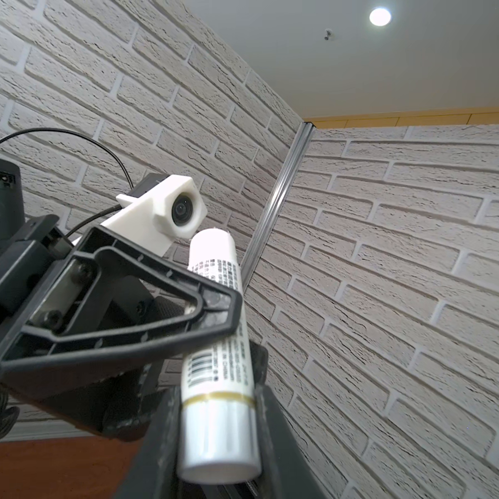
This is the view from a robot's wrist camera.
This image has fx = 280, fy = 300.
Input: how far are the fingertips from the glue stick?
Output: around 2.4cm
